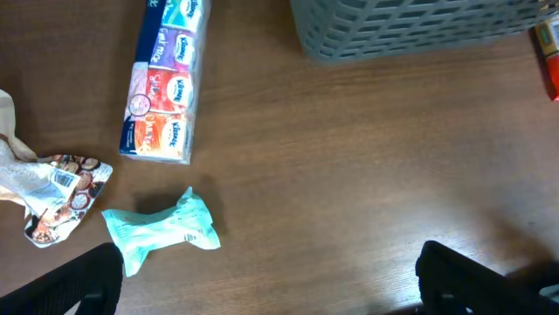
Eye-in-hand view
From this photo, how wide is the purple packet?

4.8 cm

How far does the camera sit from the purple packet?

34.4 cm

